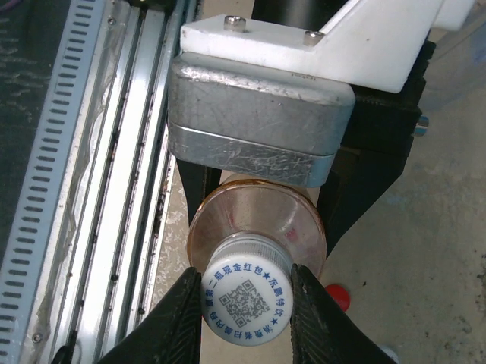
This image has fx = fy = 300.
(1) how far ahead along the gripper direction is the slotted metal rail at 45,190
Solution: roughly 8.0 in
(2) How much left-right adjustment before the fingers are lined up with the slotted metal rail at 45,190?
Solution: left by 8.5 in
